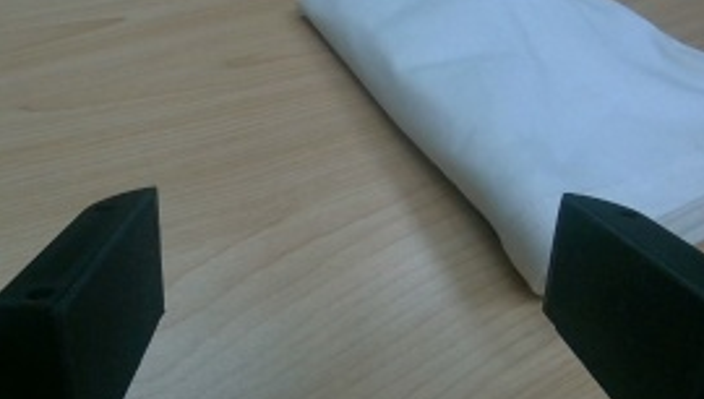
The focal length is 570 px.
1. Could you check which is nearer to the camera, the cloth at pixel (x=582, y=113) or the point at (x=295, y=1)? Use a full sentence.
Looking at the cloth at pixel (x=582, y=113) and the point at (x=295, y=1), what sits nearer the lens is the cloth at pixel (x=582, y=113).
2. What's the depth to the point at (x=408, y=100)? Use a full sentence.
The distance between the lens and the point at (x=408, y=100) is 22.9 cm.
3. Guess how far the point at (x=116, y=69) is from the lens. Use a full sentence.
In camera coordinates, the point at (x=116, y=69) has a depth of 24.8 cm.
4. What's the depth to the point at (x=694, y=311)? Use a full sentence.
The camera sees the point at (x=694, y=311) at a depth of 7.2 cm.
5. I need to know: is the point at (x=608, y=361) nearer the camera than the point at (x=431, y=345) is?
Yep.
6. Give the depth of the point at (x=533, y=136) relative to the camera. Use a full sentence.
The point at (x=533, y=136) is at a depth of 21.1 cm.
